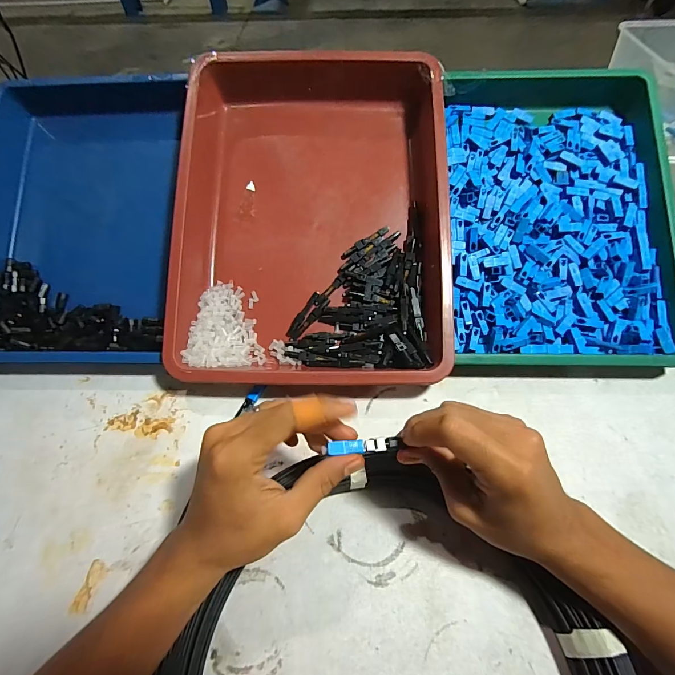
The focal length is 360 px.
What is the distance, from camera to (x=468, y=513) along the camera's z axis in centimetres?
23.1

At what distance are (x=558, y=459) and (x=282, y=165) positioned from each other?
1.350 feet

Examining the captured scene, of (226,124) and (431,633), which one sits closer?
(431,633)

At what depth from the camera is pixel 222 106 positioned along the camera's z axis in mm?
411

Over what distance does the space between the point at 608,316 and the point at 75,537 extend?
518 millimetres

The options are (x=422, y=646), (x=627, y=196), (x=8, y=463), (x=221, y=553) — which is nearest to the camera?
(x=221, y=553)

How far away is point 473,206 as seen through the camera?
14.99 inches

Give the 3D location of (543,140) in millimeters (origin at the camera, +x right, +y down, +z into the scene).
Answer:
(228, -220, 397)

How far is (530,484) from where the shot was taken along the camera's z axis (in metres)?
0.20

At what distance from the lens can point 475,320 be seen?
1.172ft

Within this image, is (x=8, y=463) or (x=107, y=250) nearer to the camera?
(x=8, y=463)

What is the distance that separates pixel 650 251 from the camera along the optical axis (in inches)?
14.25

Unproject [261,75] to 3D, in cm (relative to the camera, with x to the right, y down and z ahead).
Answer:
(-8.7, -29.6, 39.9)

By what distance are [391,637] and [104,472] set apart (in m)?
0.27

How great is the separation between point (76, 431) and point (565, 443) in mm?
449

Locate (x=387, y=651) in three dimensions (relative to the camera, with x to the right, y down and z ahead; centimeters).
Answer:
(3.4, 21.6, 24.9)

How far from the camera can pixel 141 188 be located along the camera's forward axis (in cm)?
49.7

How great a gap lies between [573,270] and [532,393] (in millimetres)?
134

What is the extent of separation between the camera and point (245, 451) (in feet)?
0.67

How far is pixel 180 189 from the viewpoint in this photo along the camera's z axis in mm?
349

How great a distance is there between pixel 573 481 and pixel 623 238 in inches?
9.86

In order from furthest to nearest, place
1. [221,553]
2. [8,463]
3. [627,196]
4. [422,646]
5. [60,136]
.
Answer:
1. [60,136]
2. [627,196]
3. [8,463]
4. [422,646]
5. [221,553]

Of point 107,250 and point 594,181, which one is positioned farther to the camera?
point 107,250
